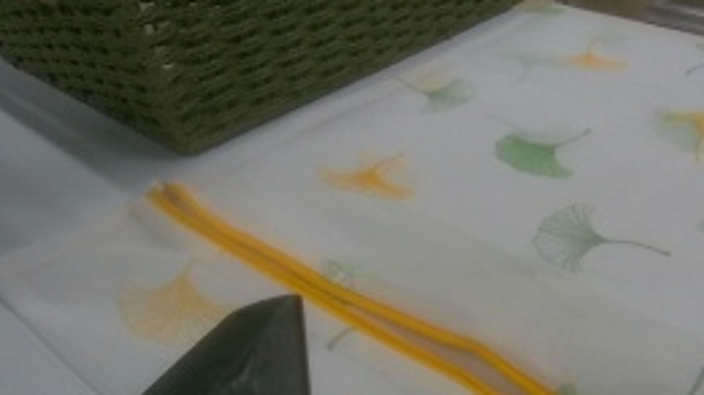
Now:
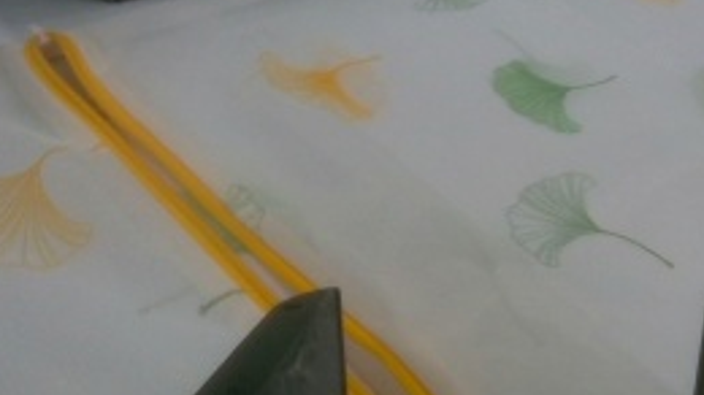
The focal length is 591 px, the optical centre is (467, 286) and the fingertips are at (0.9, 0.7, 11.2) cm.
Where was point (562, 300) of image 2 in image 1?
[591, 290]
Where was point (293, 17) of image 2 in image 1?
[331, 138]
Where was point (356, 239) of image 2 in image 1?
[424, 278]
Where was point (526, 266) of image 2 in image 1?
[558, 273]
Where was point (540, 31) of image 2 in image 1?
[521, 109]
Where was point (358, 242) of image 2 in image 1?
[427, 279]
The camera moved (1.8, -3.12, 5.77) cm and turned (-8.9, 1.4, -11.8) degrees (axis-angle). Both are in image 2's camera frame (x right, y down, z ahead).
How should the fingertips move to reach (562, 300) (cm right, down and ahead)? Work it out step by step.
In image 1: (591, 290)
Lens distortion: small
With the camera's turn undone = (591, 290) rotated by (8.9, -1.4, 11.8) degrees = (583, 222)
Parallax in y = 222 - 300 = -78 px
Pixels from centre = 222 - 286 = -64 px
Depth = (focal length * move down - pixels from centre * move ahead) / parallax = (591 * (-3.12) - (-64) * 5.77) / (-78) = (-1843.92 - (-369.28)) / (-78) = -1474.64 / (-78) = 18.9 cm
Right of the camera = (x - centre x) * depth / focal length = (562 - 467) * 18.9 / 591 = 3.0 cm
Down from the camera = (y - centre y) * depth / focal length = (300 - 286) * 18.9 / 591 = 0.4 cm
Offset = (right, down, depth) - fingertips = (3.0, 0.4, 18.9) - (0.9, 0.7, 11.2) = (2.1, -0.3, 7.7) cm
Between the fingers? no
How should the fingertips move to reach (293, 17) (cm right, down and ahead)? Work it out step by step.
In image 1: (331, 138)
Lens distortion: small
With the camera's turn undone = (331, 138) rotated by (8.9, -1.4, 11.8) degrees = (353, 7)
Parallax in x = 353 - 293 = 60 px
Pixels from centre = 353 - 467 = -114 px
Depth = (focal length * move right - pixels from centre * move ahead) / parallax = (591 * 1.8 - (-114) * 5.77) / 60 = (1063.8 - (-657.78)) / 60 = 1721.58 / 60 = 28.7 cm
Right of the camera = (x - centre x) * depth / focal length = (293 - 467) * 28.7 / 591 = -8.4 cm
Down from the camera = (y - centre y) * depth / focal length = (17 - 286) * 28.7 / 591 = -13.1 cm
Offset = (right, down, depth) - fingertips = (-8.4, -13.1, 28.7) - (0.9, 0.7, 11.2) = (-9.3, -13.8, 17.5) cm
Between the fingers? no
